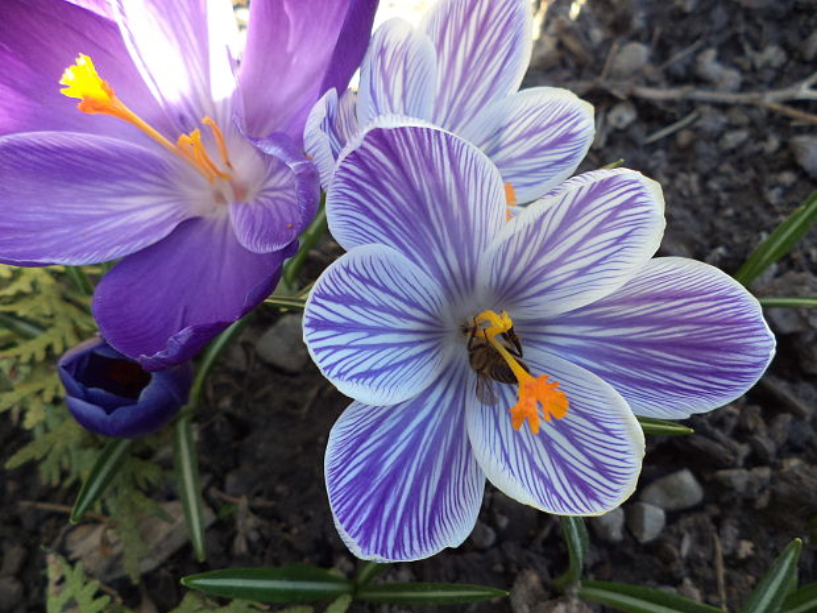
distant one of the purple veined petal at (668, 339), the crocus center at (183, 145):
the crocus center
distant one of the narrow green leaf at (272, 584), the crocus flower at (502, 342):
the narrow green leaf
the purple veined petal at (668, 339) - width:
2.4cm
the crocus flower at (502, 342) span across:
6.7cm
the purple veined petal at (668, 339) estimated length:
3.8cm
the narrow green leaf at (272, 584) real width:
0.6cm
